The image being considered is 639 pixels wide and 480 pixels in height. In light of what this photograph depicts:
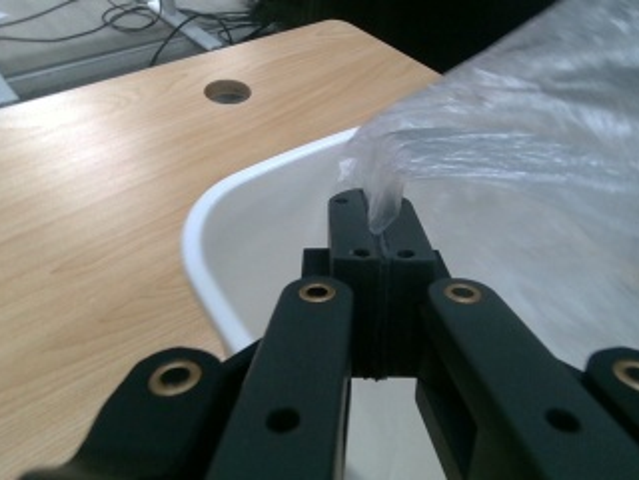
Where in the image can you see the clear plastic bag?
(596, 189)

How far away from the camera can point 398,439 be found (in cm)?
24.7

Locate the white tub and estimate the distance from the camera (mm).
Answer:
(214,249), 137 mm

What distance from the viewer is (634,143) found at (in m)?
0.13

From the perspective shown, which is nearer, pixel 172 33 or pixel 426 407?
pixel 426 407

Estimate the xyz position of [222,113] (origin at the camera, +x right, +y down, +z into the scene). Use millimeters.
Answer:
(-97, -128, 440)

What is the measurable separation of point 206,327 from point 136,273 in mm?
67

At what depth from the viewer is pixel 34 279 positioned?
0.29 m

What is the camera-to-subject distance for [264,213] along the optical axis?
16.1cm

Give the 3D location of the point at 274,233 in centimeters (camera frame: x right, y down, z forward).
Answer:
(-1.7, -0.3, 16.9)

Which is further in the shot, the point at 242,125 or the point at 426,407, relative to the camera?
the point at 242,125

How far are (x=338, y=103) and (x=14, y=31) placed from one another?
5.915ft

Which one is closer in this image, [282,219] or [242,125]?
[282,219]

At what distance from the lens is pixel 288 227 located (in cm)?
17.3

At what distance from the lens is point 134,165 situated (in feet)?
1.23

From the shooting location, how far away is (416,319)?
0.280 ft

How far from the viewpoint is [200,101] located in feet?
1.48

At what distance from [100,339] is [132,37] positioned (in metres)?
1.82

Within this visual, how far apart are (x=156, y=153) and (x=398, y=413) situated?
0.29 meters
